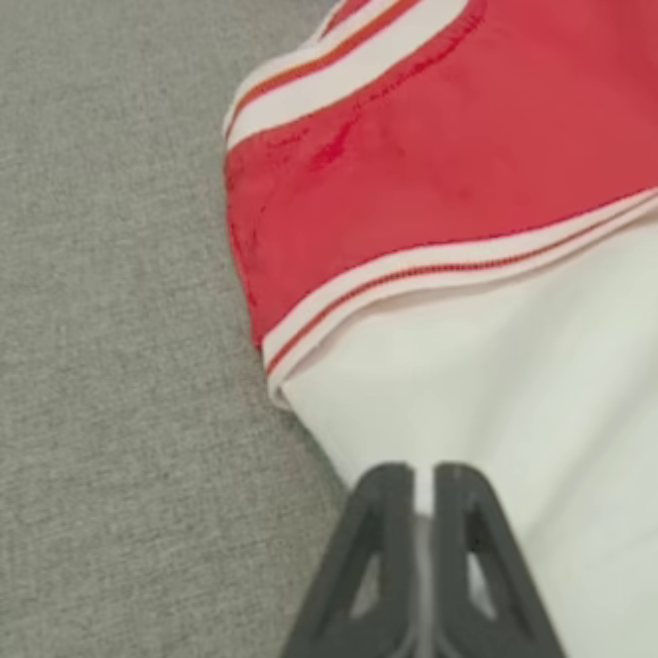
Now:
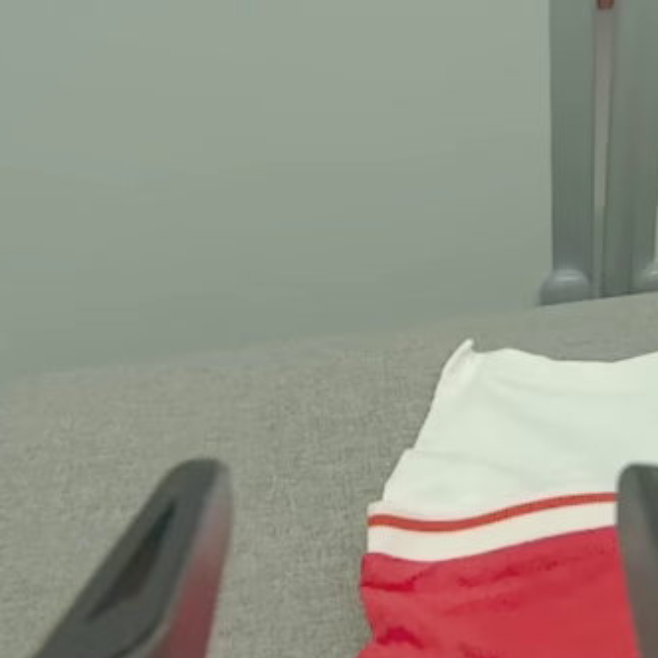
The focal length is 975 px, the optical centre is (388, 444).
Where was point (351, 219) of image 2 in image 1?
out of view
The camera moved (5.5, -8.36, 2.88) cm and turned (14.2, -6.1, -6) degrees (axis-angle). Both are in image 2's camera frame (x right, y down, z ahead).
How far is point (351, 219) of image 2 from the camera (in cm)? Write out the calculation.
In image 1: out of view, so can't triangulate
Estimated depth ≈ 70.2 cm
